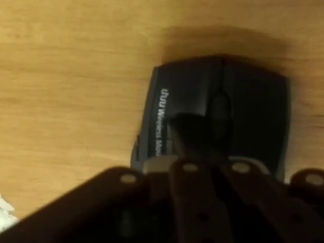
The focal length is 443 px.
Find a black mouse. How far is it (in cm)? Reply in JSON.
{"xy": [260, 115], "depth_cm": 16.7}
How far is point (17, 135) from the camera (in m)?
0.228
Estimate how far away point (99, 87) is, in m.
0.202
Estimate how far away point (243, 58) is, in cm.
18.1
